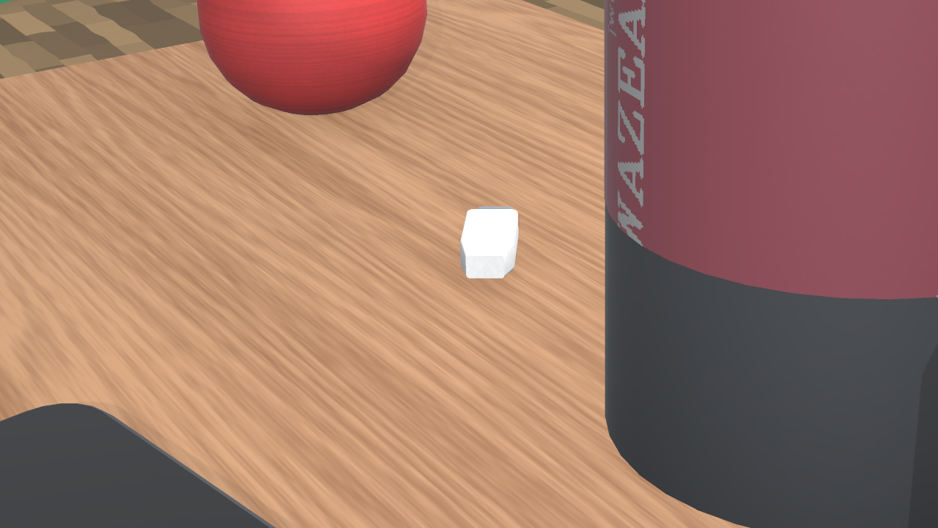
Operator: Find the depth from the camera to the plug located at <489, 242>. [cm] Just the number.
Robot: 32.3
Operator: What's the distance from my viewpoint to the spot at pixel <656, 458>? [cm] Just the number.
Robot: 24.9
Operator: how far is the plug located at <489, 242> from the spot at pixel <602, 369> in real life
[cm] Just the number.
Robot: 4.8
